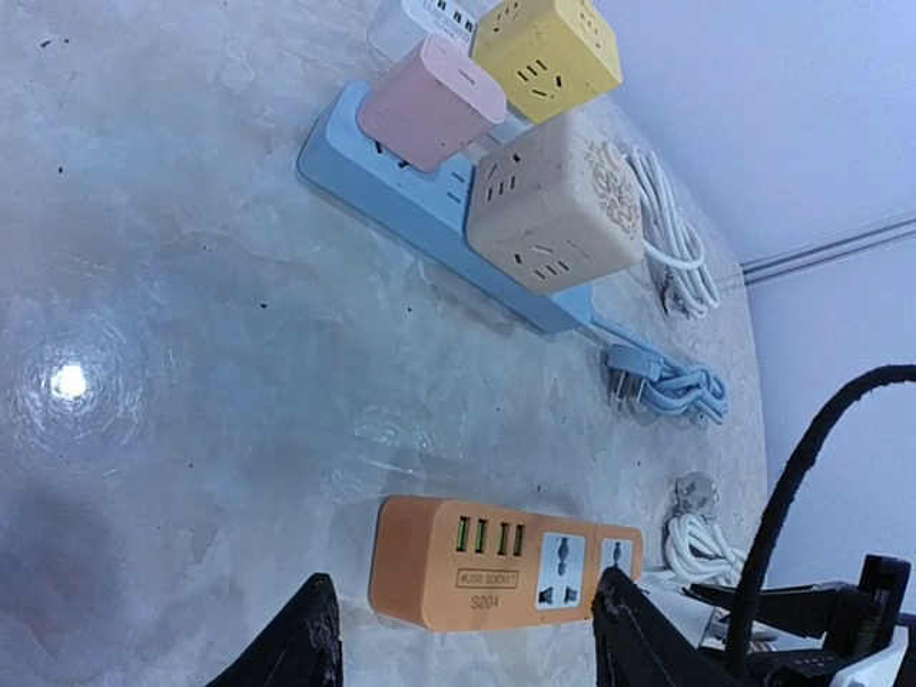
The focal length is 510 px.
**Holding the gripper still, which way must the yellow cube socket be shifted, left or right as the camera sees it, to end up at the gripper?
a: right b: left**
b

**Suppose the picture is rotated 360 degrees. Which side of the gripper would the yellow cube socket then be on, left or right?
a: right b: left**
a

